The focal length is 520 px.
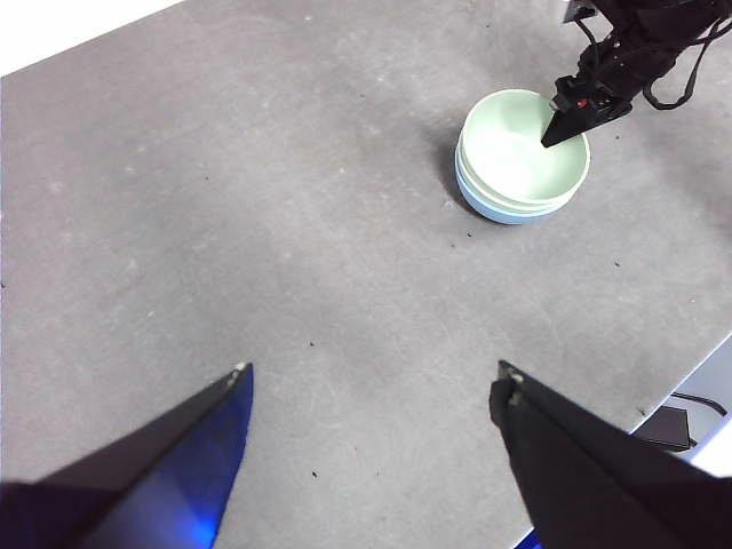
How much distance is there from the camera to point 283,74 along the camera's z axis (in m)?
0.696

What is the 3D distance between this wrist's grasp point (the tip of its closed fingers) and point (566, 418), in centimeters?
5.0

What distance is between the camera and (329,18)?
75.0 centimetres

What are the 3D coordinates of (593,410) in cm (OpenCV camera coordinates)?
(21.4, 13.2, 51.0)

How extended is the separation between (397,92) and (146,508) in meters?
0.677

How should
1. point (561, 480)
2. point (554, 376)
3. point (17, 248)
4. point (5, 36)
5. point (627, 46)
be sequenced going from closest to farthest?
point (561, 480), point (627, 46), point (554, 376), point (17, 248), point (5, 36)

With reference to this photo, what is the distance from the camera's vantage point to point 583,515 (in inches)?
3.48

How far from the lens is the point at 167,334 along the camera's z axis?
0.524 m

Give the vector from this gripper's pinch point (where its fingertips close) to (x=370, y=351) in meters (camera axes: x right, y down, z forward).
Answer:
(-0.004, 0.051, 0.392)

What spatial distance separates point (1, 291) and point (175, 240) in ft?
0.583

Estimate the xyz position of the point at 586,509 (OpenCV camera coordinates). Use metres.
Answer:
(0.035, 0.039, 0.087)

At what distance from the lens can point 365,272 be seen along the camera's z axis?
0.565 m

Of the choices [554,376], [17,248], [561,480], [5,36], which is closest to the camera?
[561,480]

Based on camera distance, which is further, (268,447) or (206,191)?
(206,191)

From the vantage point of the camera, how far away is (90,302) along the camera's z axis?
53.5 centimetres

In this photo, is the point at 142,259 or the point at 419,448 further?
the point at 142,259

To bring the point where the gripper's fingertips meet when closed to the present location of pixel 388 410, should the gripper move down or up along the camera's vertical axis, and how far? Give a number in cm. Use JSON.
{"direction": "down", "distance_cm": 10.3}

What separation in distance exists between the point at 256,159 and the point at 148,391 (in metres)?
0.293

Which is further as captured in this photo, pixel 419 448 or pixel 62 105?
pixel 62 105

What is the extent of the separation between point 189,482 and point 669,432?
4.657 feet

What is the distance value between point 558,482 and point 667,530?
0.098 ft

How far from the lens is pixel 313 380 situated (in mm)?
508

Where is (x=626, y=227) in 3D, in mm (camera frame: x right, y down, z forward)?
(295, -57, 612)

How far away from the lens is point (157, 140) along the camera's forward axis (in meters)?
0.634

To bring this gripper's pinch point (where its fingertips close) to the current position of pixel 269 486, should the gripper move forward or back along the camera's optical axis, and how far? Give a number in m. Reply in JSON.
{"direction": "forward", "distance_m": 0.330}

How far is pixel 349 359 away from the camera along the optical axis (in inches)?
20.44

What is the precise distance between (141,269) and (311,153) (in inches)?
9.36
